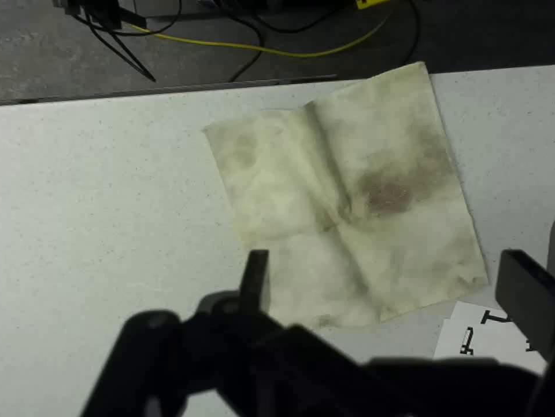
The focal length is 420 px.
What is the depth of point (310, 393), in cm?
8.1
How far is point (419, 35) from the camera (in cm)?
127.6
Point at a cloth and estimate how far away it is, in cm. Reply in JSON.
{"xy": [337, 169], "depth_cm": 49.7}
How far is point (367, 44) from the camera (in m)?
1.287
